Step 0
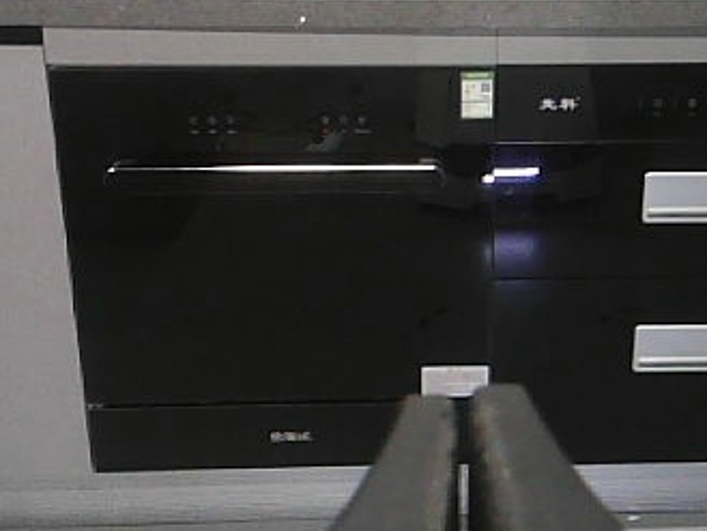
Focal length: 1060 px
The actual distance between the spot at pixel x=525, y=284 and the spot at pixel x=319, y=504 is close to 0.47 metres.
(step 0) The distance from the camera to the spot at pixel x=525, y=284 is 1.51 metres.
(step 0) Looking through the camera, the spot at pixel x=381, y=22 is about 1.37 metres away.
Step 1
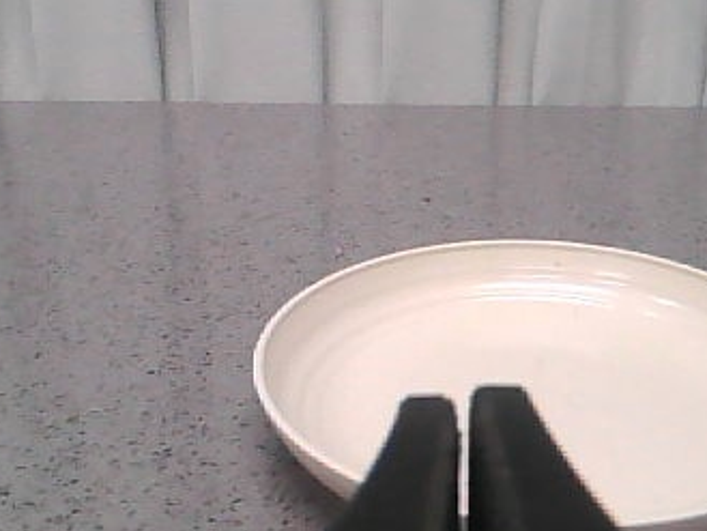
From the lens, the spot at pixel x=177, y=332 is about 0.45 metres away.
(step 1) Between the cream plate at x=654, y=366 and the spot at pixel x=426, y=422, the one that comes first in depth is the spot at pixel x=426, y=422.
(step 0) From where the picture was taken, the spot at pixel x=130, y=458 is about 1.65 metres away.
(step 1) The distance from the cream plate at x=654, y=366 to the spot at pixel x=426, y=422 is 0.31 metres.
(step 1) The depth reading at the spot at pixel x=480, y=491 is 0.10 metres.
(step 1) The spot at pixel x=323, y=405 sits 0.37 metres from the camera.
